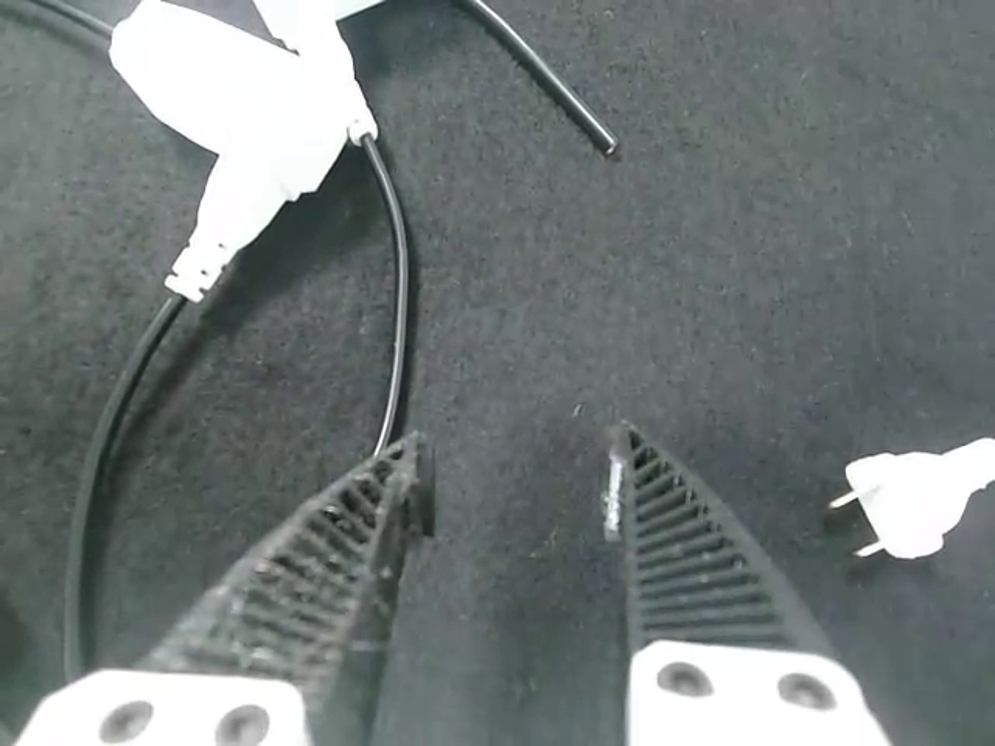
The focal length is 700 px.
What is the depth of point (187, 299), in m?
0.166
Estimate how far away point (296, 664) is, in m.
0.081
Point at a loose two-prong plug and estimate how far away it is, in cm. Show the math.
Location: (918, 496)
Edges: (908, 452), (923, 555)
Size in the image = √((923 - 908)² + (555 - 452)²) = 104 px
Physical size ≈ 2.3 cm
Distance from the camera = focal length · physical size / size in the image = 700 · 2.3 / 104 = 15.5 cm
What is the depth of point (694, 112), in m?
0.190
